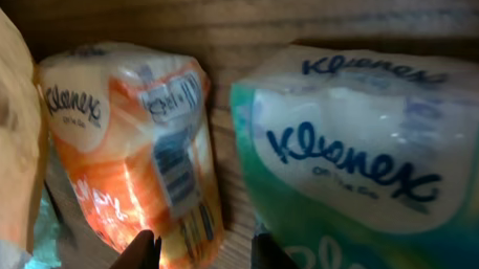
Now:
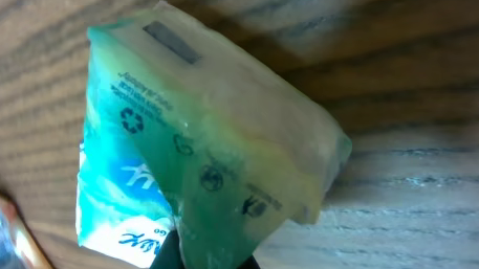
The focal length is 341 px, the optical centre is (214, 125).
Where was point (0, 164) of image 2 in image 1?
[223, 11]
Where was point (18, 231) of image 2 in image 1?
[202, 123]
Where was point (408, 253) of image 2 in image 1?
out of view
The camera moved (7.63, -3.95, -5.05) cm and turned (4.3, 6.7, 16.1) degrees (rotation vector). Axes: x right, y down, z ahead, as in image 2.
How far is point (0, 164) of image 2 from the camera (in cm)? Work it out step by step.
Match in image 1: (223, 11)
Lens distortion: small
Corrected for the turn = (223, 11) rotated by (-4.3, -6.7, -16.1) degrees = (156, 45)
Shift in x = 156 − 0 = 156 px
Pixels from centre = 156 − 214 = -58 px
Depth = (focal length × move right − pixels from centre × move ahead) ÷ shift = (341 × 7.63 − (-58) × (-5.05)) ÷ 156 = (2601.83 − 292.9) ÷ 156 = 2308.93 ÷ 156 = 14.8 cm
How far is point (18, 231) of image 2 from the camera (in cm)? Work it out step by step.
Match in image 1: (202, 123)
Lens distortion: small
Corrected for the turn = (202, 123) rotated by (-4.3, -6.7, -16.1) degrees = (166, 158)
Shift in x = 166 − 18 = 148 px
Pixels from centre = 166 − 214 = -48 px
Depth = (focal length × move right − pixels from centre × move ahead) ÷ shift = (341 × 7.63 − (-48) × (-5.05)) ÷ 148 = (2601.83 − 242.4) ÷ 148 = 2359.43 ÷ 148 = 15.9 cm
